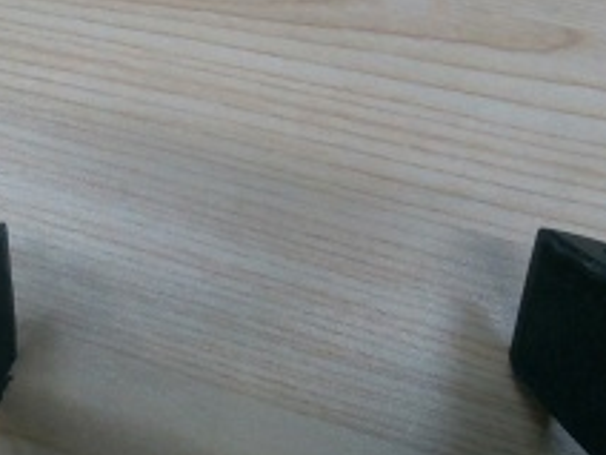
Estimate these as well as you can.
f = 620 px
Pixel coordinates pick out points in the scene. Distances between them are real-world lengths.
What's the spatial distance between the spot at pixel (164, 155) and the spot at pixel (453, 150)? 55 mm
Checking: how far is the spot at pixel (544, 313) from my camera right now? 88 mm
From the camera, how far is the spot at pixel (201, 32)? 131 mm
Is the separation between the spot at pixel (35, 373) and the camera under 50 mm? Nope
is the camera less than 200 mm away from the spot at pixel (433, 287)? Yep
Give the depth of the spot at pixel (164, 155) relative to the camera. 116 mm
